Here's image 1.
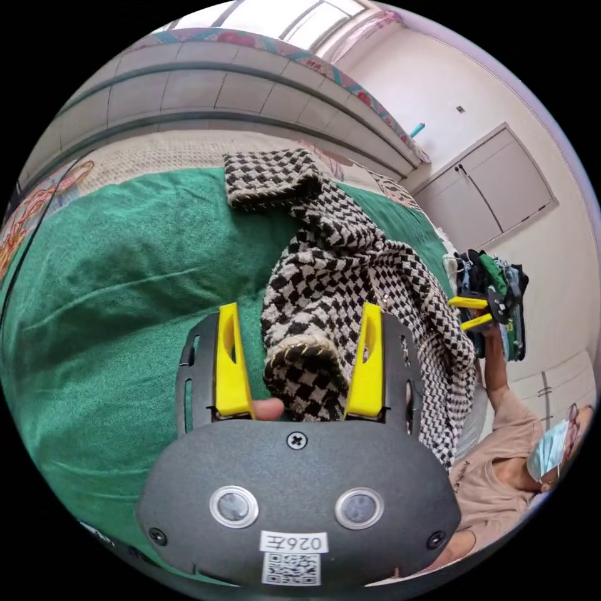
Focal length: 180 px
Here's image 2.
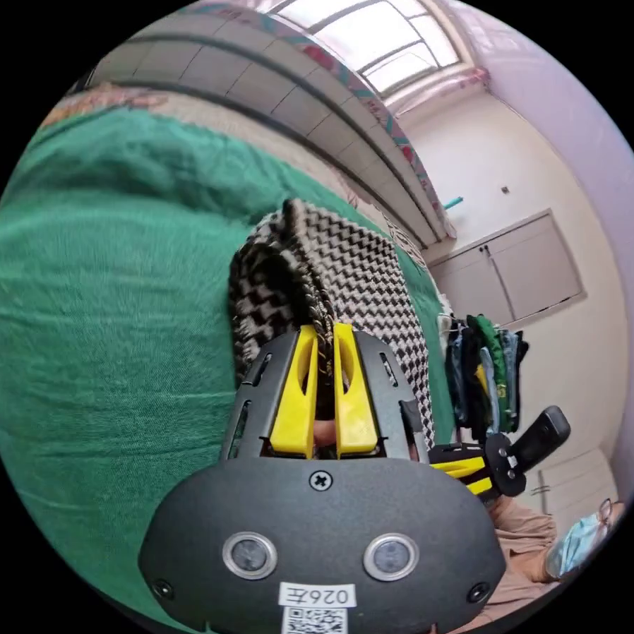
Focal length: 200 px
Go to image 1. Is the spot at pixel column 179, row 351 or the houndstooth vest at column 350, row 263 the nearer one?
The spot at pixel column 179, row 351.
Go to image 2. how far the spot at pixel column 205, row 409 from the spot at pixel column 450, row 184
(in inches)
Approximately 142.2 inches.
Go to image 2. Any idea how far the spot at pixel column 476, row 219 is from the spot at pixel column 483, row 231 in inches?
Approximately 8.4 inches.
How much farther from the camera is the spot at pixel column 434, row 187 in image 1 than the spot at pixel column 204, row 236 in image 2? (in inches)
60.8 inches.
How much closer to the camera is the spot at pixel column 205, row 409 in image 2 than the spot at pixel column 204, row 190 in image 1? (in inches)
2.0 inches.
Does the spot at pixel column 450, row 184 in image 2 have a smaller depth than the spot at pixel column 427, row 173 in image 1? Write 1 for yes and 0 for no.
0
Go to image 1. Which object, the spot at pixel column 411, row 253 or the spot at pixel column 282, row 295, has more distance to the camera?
The spot at pixel column 411, row 253.
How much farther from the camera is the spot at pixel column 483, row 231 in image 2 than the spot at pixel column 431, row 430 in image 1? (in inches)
69.1 inches.
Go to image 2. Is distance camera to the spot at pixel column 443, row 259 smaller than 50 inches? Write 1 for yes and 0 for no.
0
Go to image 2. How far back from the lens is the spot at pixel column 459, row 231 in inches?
Approximately 89.8 inches.
